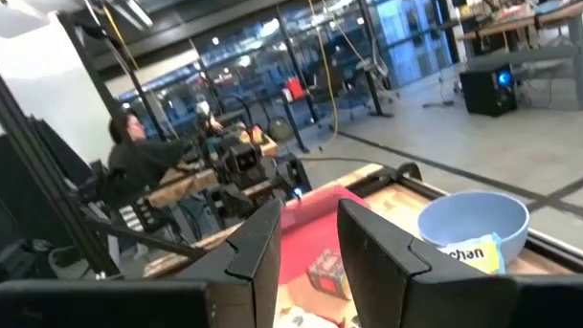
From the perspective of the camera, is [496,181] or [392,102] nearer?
[496,181]

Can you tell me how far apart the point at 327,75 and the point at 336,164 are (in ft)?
4.961

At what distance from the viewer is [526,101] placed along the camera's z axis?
3.125 meters

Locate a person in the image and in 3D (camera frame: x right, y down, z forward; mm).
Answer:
[130, 159], at (-958, -29, 1837)

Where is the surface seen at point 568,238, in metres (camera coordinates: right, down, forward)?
(1.330, 0.359, 1.511)

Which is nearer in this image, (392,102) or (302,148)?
(302,148)

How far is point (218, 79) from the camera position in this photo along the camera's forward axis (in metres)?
4.320

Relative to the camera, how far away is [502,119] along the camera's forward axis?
3045 mm

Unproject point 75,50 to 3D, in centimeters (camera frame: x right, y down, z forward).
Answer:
(-179.0, -94.3, 252.6)

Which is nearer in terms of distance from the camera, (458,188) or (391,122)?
(458,188)

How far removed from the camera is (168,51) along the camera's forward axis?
415.5cm

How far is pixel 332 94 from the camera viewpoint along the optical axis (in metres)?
4.450

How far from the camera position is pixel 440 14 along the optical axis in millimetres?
4557

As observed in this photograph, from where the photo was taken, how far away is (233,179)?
619mm

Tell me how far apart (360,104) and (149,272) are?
4.483m

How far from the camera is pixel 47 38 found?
2.578 m

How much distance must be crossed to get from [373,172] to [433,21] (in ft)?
15.588

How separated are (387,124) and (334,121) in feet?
2.787
